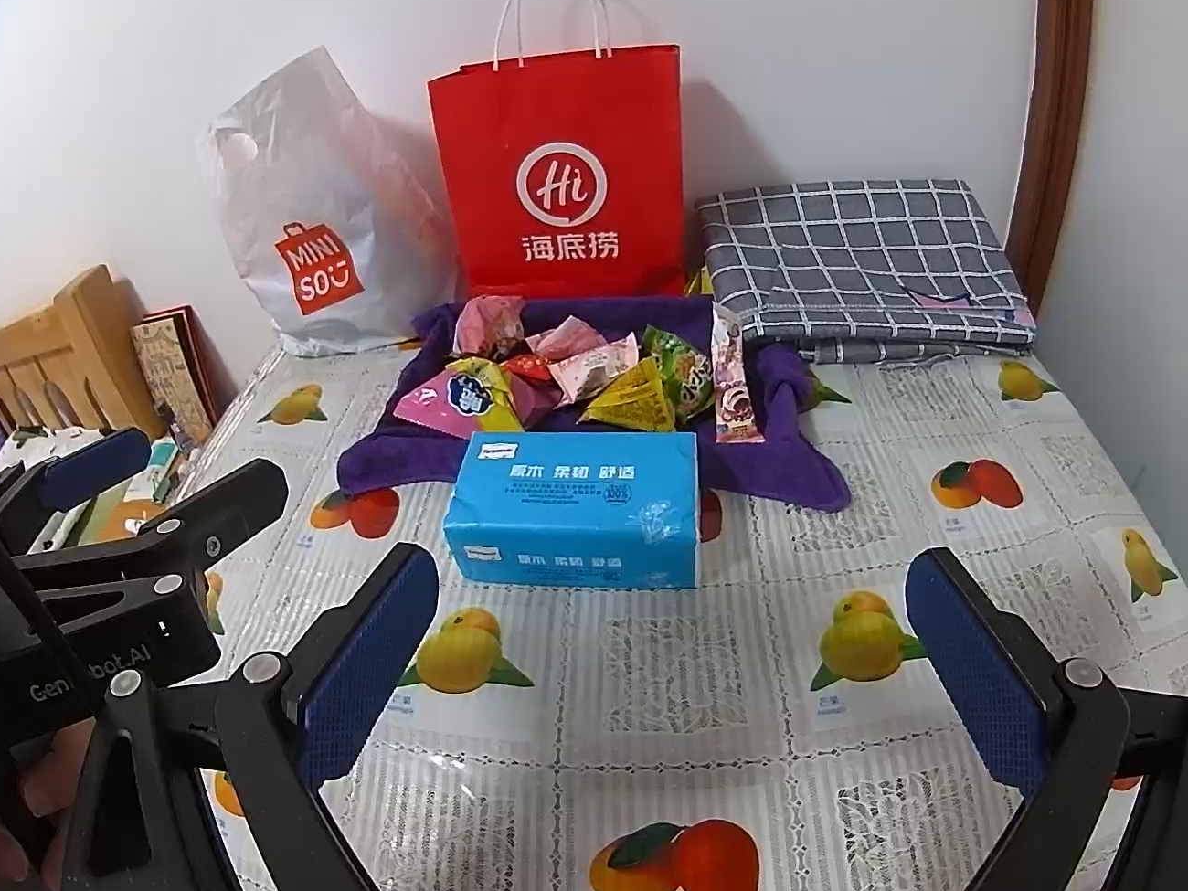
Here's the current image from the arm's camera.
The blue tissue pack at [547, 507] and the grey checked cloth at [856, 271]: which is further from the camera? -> The grey checked cloth is deeper.
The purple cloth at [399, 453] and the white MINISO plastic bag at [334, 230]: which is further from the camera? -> The white MINISO plastic bag is deeper.
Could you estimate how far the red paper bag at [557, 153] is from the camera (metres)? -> It's 0.471 metres away.
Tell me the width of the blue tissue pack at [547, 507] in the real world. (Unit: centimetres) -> Around 10.0 centimetres, I'd say.
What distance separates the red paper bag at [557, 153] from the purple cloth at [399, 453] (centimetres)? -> I'd say 29.4 centimetres.
